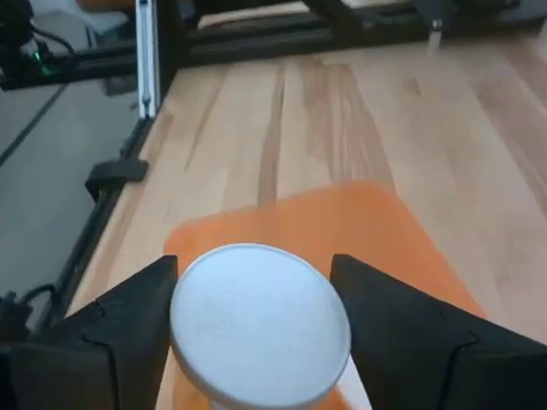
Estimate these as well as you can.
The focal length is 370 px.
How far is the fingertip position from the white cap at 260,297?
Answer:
1.8 centimetres
